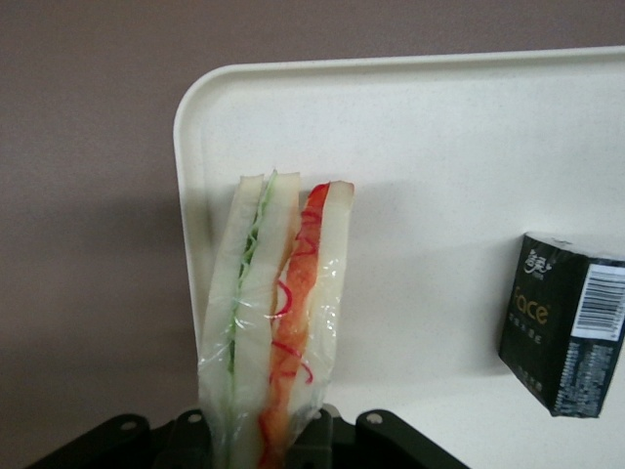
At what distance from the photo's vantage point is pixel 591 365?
6.36 inches

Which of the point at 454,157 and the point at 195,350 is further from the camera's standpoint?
the point at 195,350

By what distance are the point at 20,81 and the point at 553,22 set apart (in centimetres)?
27.8

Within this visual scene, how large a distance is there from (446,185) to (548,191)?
5.6 centimetres

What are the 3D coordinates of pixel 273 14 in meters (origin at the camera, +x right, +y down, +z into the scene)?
(-0.021, -0.115, 0.192)

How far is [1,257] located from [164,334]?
10.3cm

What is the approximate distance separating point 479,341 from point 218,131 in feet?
0.628

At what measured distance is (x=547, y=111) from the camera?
19.8 centimetres

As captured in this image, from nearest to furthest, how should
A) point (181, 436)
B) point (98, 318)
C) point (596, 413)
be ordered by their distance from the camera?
point (181, 436) → point (596, 413) → point (98, 318)

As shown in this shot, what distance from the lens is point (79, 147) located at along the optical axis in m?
0.207

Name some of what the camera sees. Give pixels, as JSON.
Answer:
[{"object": "clear-wrapped sandwich", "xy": [276, 322]}]

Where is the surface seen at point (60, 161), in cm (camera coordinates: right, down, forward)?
(-14.1, -4.3, 20.8)

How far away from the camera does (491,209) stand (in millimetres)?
208

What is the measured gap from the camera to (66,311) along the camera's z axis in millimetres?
224

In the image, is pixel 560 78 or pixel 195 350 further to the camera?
pixel 195 350

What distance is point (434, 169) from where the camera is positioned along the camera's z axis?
0.672ft

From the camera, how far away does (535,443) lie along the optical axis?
0.771 feet

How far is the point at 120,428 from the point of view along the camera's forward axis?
0.355ft
